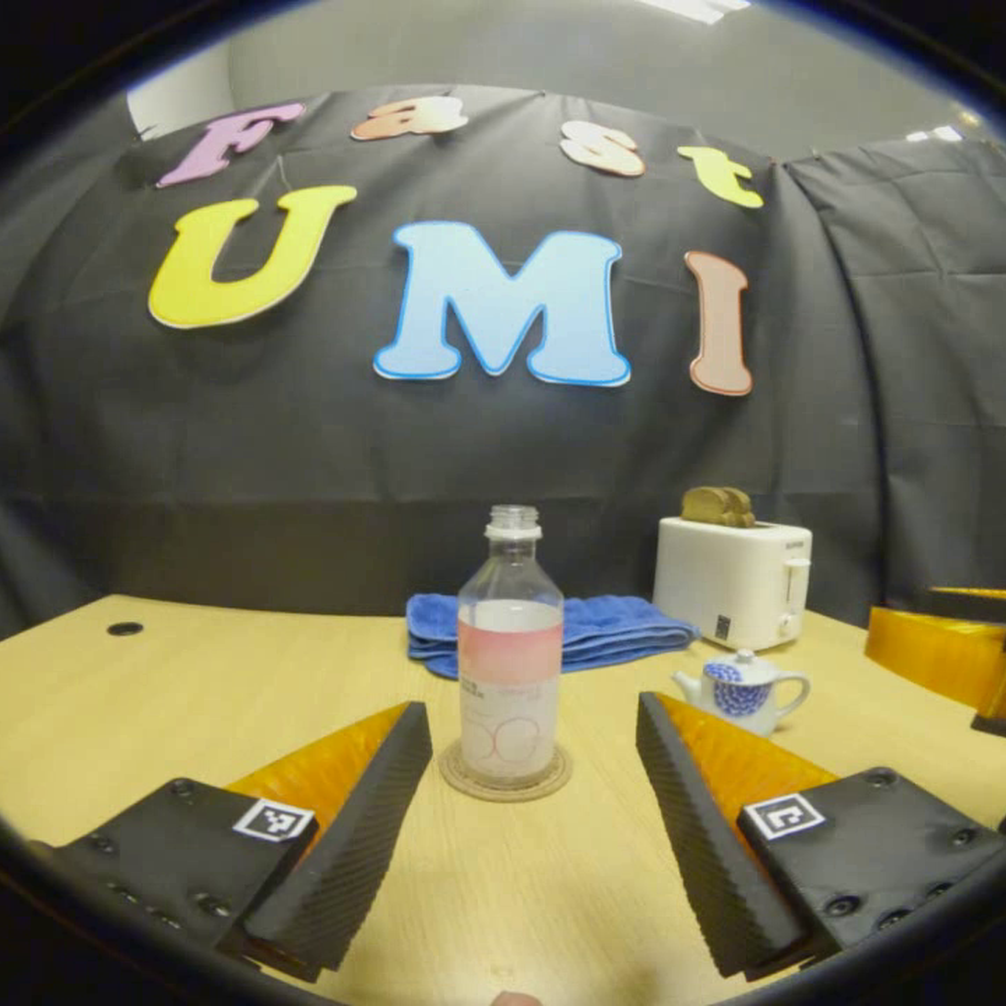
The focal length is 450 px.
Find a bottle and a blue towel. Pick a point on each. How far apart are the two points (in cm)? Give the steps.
Bottle: pixel (513, 605), depth ~ 22.6 cm
Blue towel: pixel (618, 630), depth ~ 47.4 cm
Offset across the image ~ 14.3 cm
Depth offset = 47.4 - 22.6 = 24.8 cm
Straight-line distance = sqrt(offset across the image**2 + depth offset**2) = sqrt(14.3**2 + 24.8**2) = 28.6 cm
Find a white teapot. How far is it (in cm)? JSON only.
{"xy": [730, 693], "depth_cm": 26.6}
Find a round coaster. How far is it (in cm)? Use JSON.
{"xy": [495, 791], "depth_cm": 23.3}
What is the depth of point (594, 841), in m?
0.187
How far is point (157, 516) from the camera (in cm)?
52.3
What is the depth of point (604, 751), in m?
0.289
